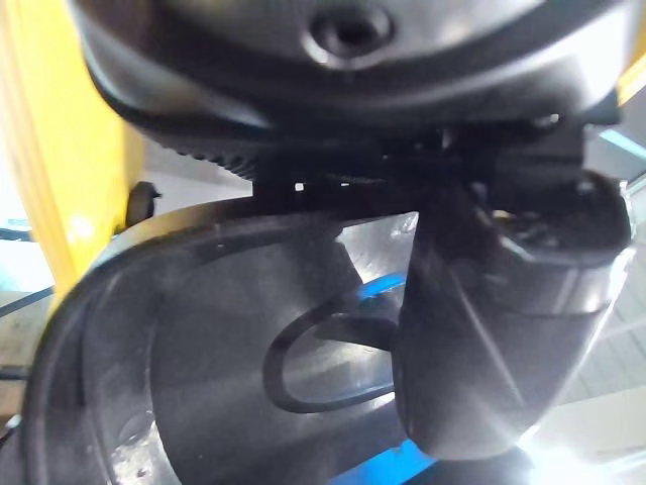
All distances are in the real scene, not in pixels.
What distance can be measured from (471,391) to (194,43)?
0.278 ft

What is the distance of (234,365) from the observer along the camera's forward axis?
0.128m

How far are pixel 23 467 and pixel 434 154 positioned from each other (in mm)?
126

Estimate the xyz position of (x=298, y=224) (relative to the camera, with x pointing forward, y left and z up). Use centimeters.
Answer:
(7.8, 1.0, 0.9)

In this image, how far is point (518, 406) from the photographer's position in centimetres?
6.3

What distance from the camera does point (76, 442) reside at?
3.48 inches

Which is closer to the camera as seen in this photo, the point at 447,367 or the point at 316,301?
the point at 447,367

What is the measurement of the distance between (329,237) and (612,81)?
0.079m

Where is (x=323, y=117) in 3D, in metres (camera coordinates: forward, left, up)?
(0.048, 0.002, 0.022)

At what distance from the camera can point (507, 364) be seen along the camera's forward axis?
0.203 ft

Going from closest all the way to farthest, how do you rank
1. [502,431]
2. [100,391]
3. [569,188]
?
[569,188] < [502,431] < [100,391]

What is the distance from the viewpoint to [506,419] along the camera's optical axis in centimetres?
6.7

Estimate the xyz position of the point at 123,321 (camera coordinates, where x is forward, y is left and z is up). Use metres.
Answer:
(0.095, 0.067, -0.020)

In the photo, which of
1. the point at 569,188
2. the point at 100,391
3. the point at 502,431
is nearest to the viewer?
the point at 569,188

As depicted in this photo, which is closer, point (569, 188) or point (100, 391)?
point (569, 188)

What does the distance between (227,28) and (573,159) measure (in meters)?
0.052

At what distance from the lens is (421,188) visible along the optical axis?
6.6 cm

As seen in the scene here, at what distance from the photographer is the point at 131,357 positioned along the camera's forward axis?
0.347ft

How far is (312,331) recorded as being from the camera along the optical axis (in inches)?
5.02

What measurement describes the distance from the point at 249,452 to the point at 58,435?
8.2 cm

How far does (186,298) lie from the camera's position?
10.8cm

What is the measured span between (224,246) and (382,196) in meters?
0.046
